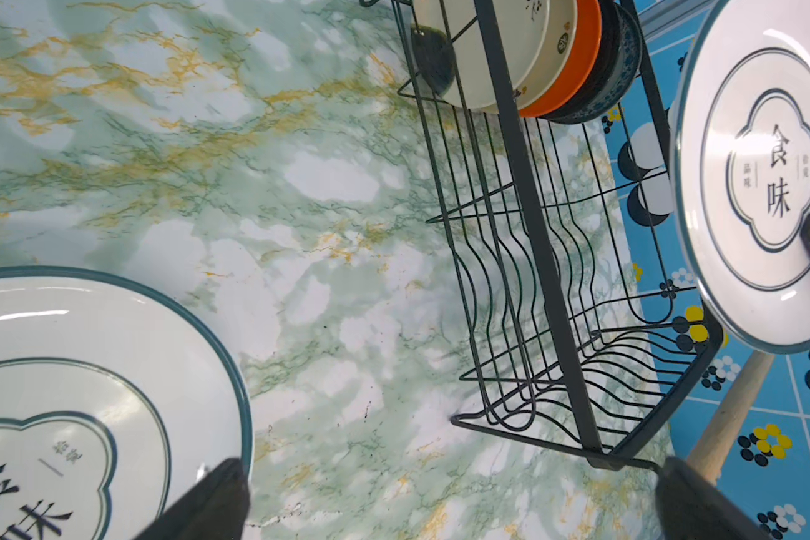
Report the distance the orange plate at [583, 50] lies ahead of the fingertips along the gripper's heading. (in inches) Around 15.8 in to go.
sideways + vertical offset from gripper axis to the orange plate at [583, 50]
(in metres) The gripper should go 0.142 m right and 0.058 m up.
